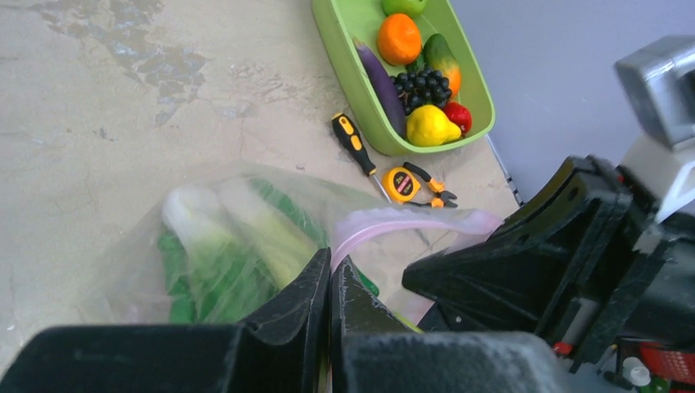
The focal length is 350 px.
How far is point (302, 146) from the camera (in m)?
0.500
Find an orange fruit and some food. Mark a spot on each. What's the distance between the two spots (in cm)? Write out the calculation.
Orange fruit: at (399, 40), depth ≈ 59.0 cm
Food: at (433, 131), depth ≈ 55.7 cm
Difference in the image plane ≈ 16.6 cm
Depth difference = 59.0 - 55.7 = 3.3 cm
Distance = √(difference in the image plane² + depth difference²) = √(16.6² + 3.3²) = 16.9 cm
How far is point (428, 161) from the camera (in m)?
0.628
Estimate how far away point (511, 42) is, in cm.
69.5
